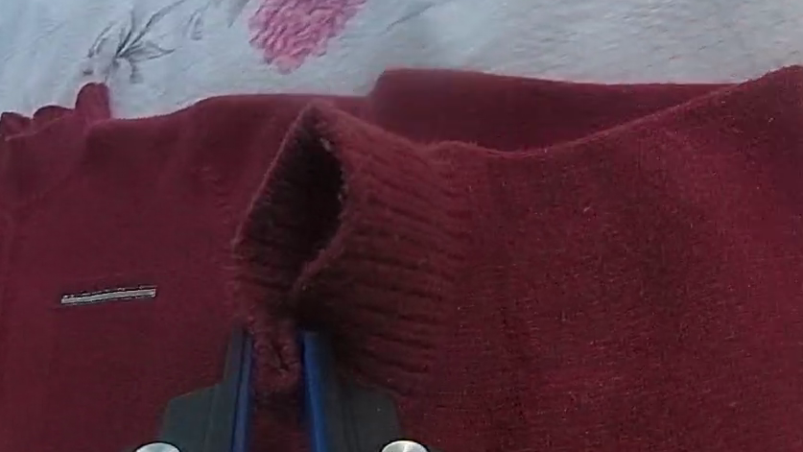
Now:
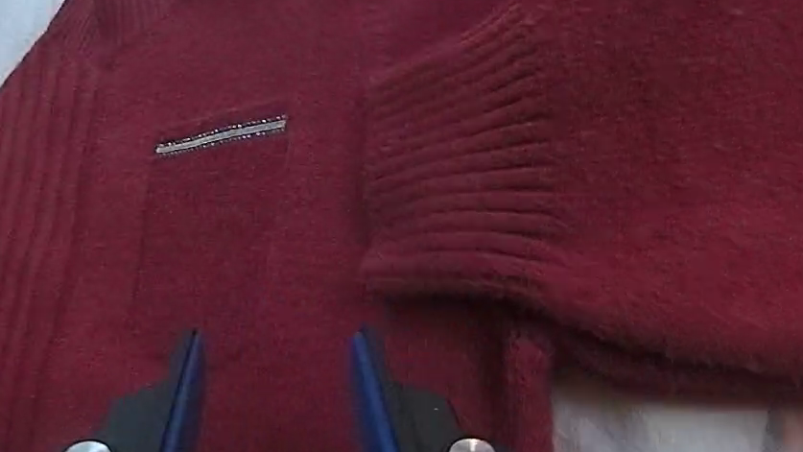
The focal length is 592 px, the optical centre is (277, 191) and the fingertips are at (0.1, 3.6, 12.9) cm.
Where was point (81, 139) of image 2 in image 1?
[1, 281]
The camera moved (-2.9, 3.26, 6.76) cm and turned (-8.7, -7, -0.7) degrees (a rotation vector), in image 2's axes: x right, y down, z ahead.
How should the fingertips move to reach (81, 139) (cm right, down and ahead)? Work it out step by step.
Match in image 1: (1, 281)
Lens distortion: too large to triangulate
Depth: about 33.8 cm
Right of the camera: about -11.7 cm
Down from the camera: about -3.1 cm
From the fingertips = (right, down, depth) - fingertips = (-11.7, -3.1, 33.8) - (0.1, 3.6, 12.9) = (-11.8, -6.7, 20.9) cm
If I closed now, would that point be between the fingertips? no
